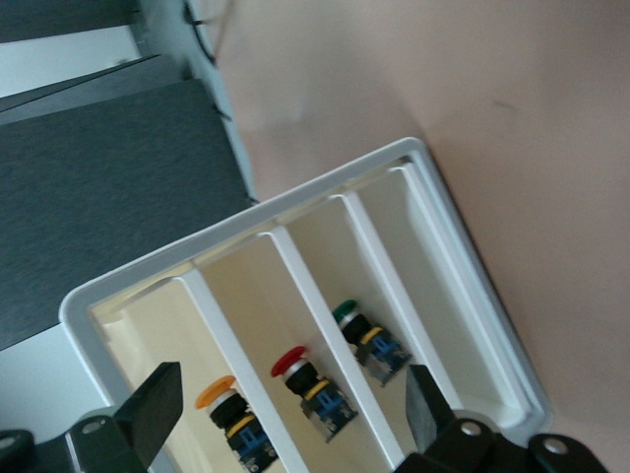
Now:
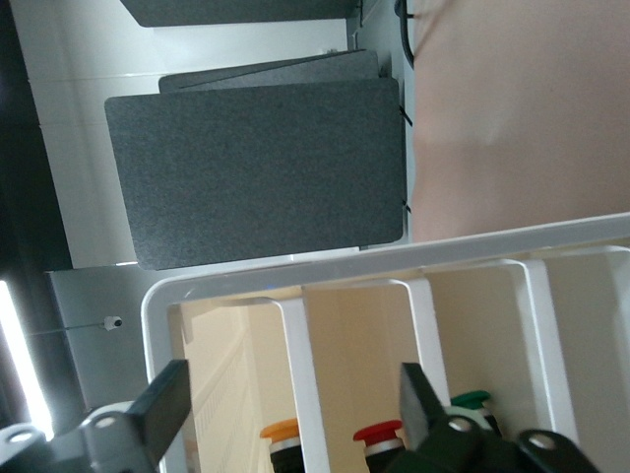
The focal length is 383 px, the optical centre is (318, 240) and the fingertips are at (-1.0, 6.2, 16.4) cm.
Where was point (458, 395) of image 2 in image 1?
[335, 309]
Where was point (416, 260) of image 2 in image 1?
[269, 213]
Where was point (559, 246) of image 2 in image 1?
[360, 177]
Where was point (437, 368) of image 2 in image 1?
[315, 294]
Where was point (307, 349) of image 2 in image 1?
[217, 308]
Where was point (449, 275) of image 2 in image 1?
[298, 220]
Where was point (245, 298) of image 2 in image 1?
[149, 283]
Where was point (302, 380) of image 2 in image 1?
[224, 337]
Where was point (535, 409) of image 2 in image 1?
[385, 298]
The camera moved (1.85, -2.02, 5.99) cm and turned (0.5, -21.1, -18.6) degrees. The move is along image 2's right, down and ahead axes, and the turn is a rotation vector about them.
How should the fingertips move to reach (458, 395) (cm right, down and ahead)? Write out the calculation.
In image 1: (335, 309)
Lens distortion: small
With the camera's turn undone = (335, 309) rotated by (-0.5, 21.1, 18.6) degrees = (456, 344)
Parallax in y = 344 - 395 = -51 px
Pixels from centre = 344 - 240 = 104 px
Depth = (focal length × move down - pixels from centre × move ahead) / parallax = (383 × (-2.02) - 104 × 5.99) / (-51) = (-773.66 - 622.96) / (-51) = -1396.62 / (-51) = 27.4 cm
Right of the camera ≈ 10.2 cm
Down from the camera ≈ 11.2 cm
Offset = (right, down, depth) - fingertips = (10.2, 11.2, 27.4) - (-1.0, 6.2, 16.4) = (11.2, 5.0, 11.0) cm
Between the fingers? no
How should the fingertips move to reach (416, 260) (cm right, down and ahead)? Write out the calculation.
In image 1: (269, 213)
Lens distortion: small
With the camera's turn undone = (269, 213) rotated by (-0.5, 21.1, 18.6) degrees = (421, 224)
Parallax in y = 224 - 260 = -36 px
Pixels from centre = 224 - 240 = -16 px
Depth = (focal length × move down - pixels from centre × move ahead) / parallax = (383 × (-2.02) - (-16) × 5.99) / (-36) = (-773.66 - (-95.84)) / (-36) = -677.82 / (-36) = 18.8 cm
Right of the camera = (x - centre x) × depth / focal length = (416 - 318) × 18.8 / 383 = 4.8 cm
Down from the camera = (y - centre y) × depth / focal length = (260 - 240) × 18.8 / 383 = 1.0 cm
Offset = (right, down, depth) - fingertips = (4.8, 1.0, 18.8) - (-1.0, 6.2, 16.4) = (5.8, -5.2, 2.4) cm
Between the fingers? no
